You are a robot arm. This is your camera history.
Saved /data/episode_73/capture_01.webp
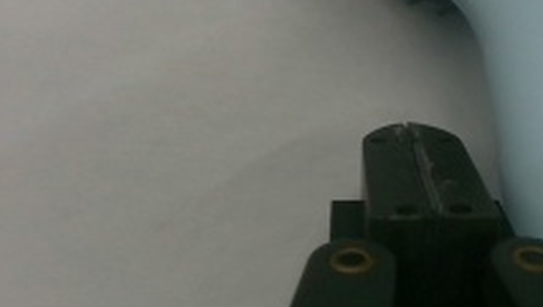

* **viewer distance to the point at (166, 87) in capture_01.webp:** 13.8 cm
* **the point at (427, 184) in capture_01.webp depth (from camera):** 8.1 cm
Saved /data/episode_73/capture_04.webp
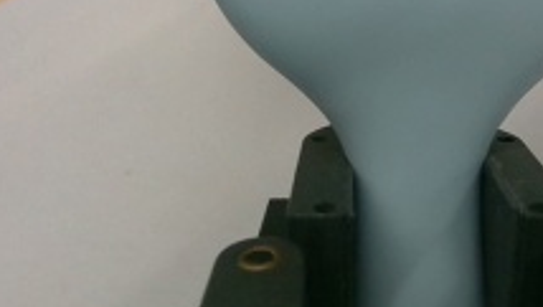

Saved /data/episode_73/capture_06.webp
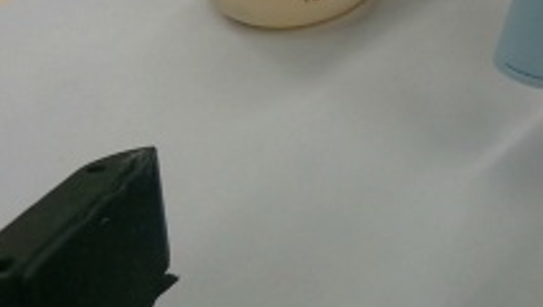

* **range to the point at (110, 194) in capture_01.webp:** 13.6 cm
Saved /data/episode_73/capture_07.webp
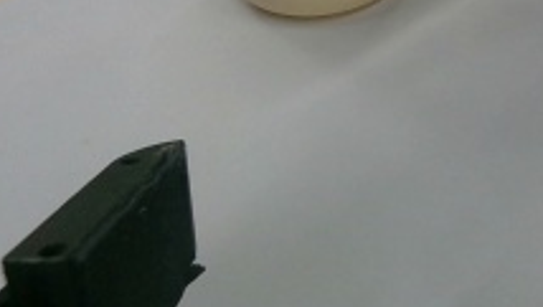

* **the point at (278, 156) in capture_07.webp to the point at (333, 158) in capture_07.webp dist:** 2.3 cm
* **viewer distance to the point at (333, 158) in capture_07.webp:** 22.2 cm
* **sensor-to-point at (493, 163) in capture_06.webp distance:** 20.5 cm
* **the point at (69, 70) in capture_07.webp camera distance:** 29.7 cm
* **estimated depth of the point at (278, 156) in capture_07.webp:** 22.9 cm
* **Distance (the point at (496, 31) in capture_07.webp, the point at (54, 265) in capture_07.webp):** 23.8 cm
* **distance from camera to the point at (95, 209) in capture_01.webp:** 13.6 cm
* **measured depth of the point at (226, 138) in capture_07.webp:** 24.1 cm
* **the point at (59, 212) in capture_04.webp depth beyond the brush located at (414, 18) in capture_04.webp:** 18.4 cm
